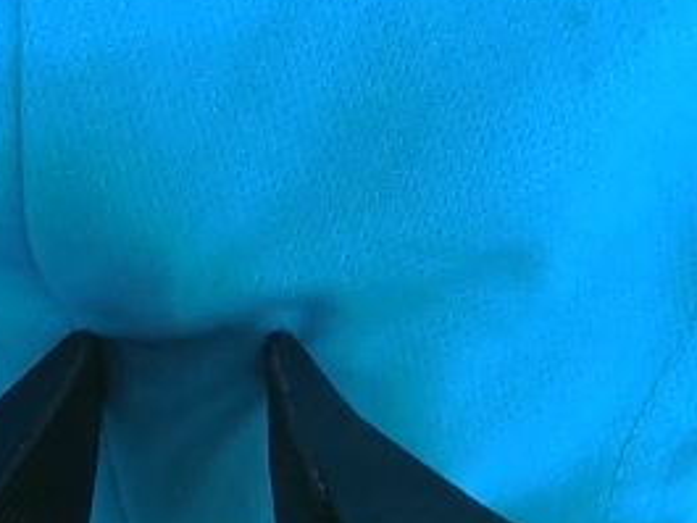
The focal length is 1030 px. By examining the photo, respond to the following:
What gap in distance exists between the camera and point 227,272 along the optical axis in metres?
0.14

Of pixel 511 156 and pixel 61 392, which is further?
pixel 511 156

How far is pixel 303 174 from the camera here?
141 millimetres

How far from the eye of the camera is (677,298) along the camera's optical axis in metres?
0.16

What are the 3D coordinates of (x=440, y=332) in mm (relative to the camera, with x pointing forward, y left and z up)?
(152, -13, -10)

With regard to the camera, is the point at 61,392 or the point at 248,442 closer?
the point at 61,392

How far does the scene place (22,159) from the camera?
0.13 metres

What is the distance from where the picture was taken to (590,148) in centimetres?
15.0

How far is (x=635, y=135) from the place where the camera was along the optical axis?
152mm

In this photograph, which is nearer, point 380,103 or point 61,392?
point 61,392

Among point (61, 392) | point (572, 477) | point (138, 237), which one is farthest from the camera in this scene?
point (572, 477)

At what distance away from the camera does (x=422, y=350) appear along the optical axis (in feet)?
0.50

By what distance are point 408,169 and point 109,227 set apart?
0.137ft

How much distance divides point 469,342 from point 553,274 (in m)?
0.02

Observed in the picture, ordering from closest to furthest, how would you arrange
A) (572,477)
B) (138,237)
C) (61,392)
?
(61,392) → (138,237) → (572,477)

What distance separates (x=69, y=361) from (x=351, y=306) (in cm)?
4.3

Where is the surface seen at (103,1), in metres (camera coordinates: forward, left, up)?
(0.131, 0.032, 0.034)

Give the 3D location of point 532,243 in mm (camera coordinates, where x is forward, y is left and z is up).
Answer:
(150, -26, 3)

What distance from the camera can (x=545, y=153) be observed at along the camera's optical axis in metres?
0.15

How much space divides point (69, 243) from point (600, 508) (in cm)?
9.2

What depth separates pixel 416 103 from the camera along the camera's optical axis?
14.2cm

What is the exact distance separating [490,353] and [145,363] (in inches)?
1.97
